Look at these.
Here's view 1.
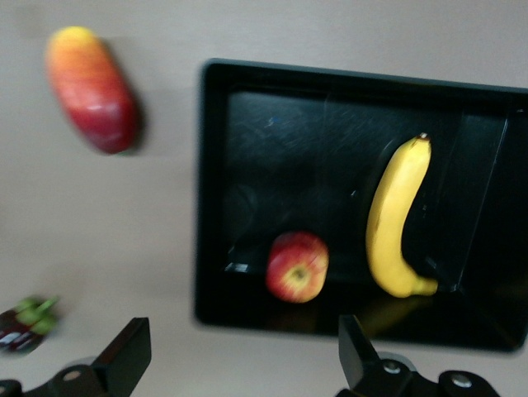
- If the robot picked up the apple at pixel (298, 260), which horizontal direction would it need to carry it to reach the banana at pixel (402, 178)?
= right
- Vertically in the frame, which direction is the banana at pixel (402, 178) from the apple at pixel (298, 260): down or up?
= up
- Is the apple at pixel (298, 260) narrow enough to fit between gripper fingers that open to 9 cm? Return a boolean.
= true
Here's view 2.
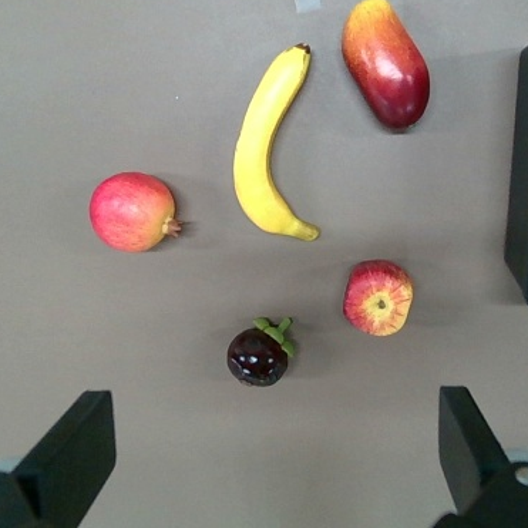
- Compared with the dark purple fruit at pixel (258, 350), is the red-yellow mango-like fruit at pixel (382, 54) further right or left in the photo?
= right
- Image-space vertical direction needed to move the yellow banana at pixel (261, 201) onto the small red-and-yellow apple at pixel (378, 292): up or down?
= down
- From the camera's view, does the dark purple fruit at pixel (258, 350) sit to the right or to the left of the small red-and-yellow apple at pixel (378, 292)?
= left
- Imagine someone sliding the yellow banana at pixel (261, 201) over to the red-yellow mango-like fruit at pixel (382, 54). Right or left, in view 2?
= right
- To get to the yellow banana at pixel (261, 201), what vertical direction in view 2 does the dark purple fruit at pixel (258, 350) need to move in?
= up
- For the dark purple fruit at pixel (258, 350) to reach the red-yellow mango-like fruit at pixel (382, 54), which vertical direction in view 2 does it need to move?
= up
